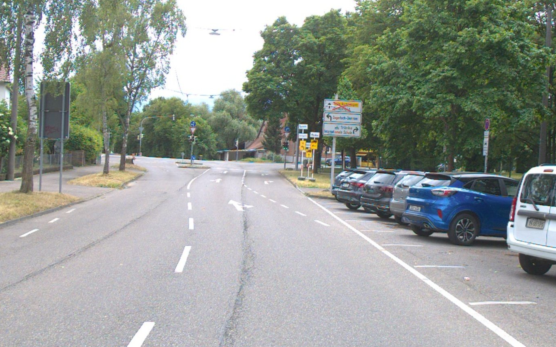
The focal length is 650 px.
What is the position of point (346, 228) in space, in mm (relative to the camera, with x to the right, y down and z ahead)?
(1607, 1247, 15392)

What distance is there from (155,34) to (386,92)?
24.9 m

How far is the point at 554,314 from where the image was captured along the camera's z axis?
707cm

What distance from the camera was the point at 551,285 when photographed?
9.09 m

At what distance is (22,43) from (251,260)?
16026 mm

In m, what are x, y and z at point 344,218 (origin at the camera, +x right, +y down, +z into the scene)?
(1.85, 1.20, 18.30)

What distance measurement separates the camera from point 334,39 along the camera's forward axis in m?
55.4

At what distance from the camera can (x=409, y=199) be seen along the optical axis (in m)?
14.8

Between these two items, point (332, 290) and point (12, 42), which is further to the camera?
point (12, 42)

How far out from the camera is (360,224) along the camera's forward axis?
16555mm

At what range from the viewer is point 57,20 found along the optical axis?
21.4m

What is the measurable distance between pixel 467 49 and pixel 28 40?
16609 millimetres

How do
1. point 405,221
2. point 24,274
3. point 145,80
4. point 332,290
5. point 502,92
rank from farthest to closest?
point 145,80 → point 502,92 → point 405,221 → point 24,274 → point 332,290

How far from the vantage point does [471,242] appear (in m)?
13.9

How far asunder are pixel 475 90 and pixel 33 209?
1767 centimetres

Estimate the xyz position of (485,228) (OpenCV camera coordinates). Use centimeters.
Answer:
(443, 113, 1398)

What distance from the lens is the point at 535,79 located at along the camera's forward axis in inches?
1082

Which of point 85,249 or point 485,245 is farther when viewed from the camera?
point 485,245

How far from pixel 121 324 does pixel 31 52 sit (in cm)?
1800

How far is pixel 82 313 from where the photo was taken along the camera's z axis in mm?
6913

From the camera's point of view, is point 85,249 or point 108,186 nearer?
point 85,249

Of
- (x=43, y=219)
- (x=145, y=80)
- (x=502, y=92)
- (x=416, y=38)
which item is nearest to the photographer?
(x=43, y=219)

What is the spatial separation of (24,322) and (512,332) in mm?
4737
